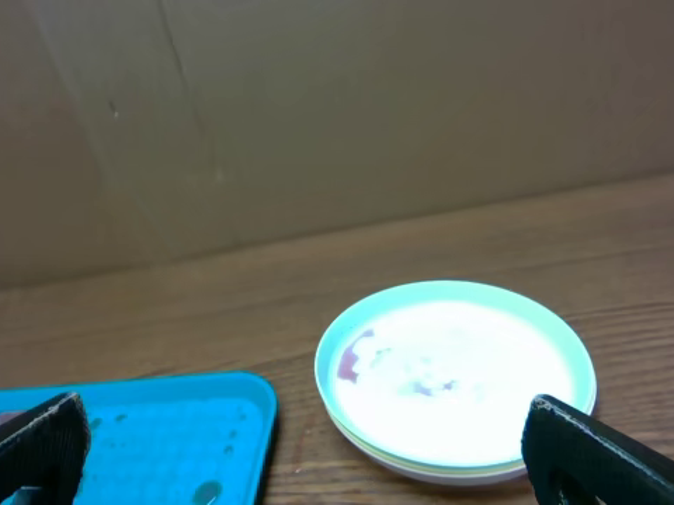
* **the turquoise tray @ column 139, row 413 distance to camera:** 0.372 m
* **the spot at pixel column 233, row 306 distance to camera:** 0.510 m
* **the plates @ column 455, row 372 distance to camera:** 0.341 m
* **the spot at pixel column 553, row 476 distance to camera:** 0.087 m
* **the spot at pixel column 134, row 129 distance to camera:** 0.574 m
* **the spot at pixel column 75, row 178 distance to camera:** 0.607 m
